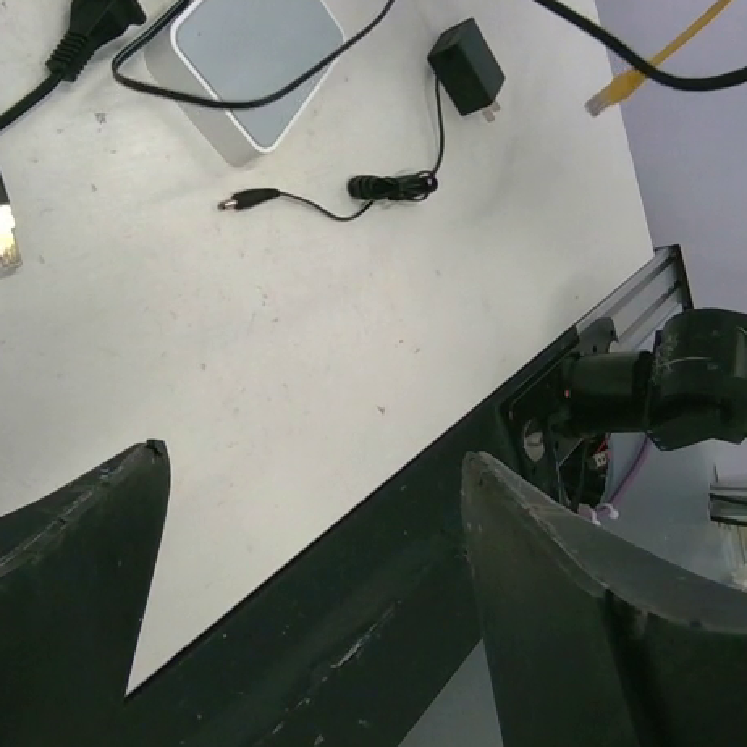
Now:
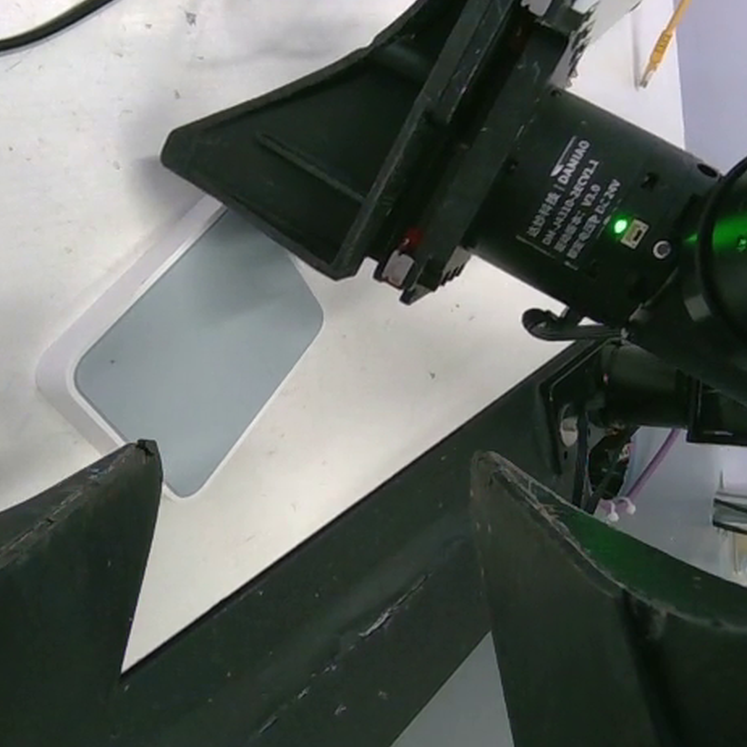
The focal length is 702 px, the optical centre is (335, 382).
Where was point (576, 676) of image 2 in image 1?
on the gripper
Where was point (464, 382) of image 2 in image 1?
[417, 412]
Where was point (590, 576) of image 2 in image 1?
on the gripper
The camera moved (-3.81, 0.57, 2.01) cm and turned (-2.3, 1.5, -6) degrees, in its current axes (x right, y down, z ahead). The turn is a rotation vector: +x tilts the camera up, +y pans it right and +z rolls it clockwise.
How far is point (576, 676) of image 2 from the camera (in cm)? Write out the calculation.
Match in image 1: it moves with the camera, so can't triangulate
Depth: about 8.2 cm
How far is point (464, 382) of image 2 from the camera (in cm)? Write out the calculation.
Match in image 1: (417, 412)
Lens distortion: small
Without the rotation = (417, 412) rotated by (2.3, -1.5, 6) degrees = (396, 391)
Disparity in x = 396 - 464 = -68 px
Pixels from centre = 396 - 335 = 61 px
Depth = (focal length * move right - pixels from centre * move ahead) / disparity = (702 * (-3.81) - 61 * 2.01) / (-68) = (-2674.62 - 122.61) / (-68) = -2797.23 / (-68) = 41.1 cm
